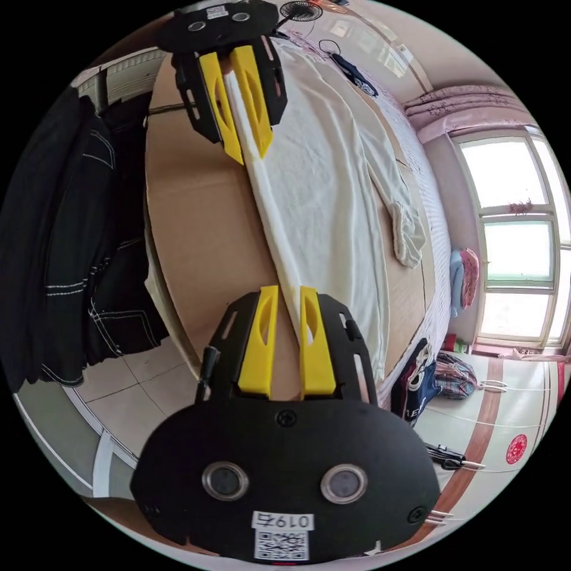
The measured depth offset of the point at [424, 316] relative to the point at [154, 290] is 46.7 centimeters.
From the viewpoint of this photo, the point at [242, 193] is 19.5 centimeters away.
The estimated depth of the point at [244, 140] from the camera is 16.4 centimeters.
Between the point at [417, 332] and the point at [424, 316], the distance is 14.3 centimeters.
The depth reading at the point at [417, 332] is 55.0 centimeters.
